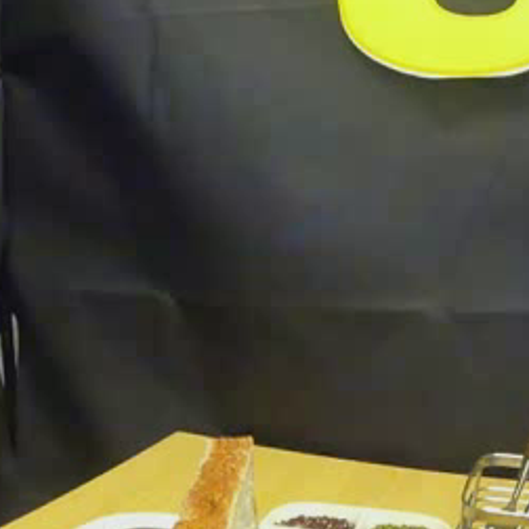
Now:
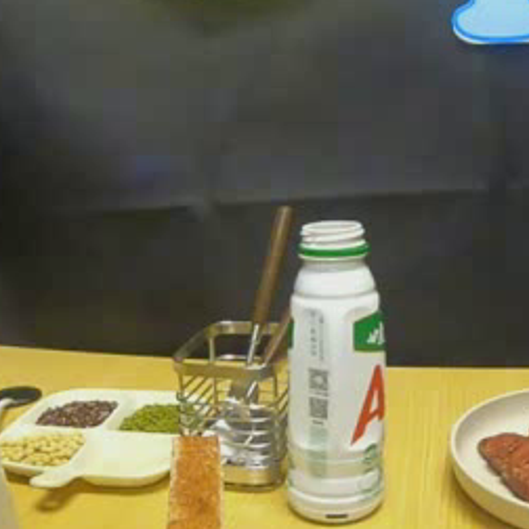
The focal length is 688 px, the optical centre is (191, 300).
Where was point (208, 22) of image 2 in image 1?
[445, 110]
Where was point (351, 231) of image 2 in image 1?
out of view
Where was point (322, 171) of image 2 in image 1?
out of view
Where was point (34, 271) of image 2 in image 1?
[238, 359]
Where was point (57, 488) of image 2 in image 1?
out of view
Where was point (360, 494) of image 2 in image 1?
out of view
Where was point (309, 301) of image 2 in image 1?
out of view
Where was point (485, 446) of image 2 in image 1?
out of view
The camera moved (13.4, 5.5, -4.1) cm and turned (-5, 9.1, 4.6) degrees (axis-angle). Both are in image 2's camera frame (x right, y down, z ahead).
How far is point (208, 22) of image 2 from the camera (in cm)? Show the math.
In image 1: (445, 110)
Lens distortion: too large to triangulate
Depth ≈ 75.3 cm
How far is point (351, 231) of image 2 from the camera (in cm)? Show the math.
In image 1: out of view, so can't triangulate
Depth ≈ 39.7 cm
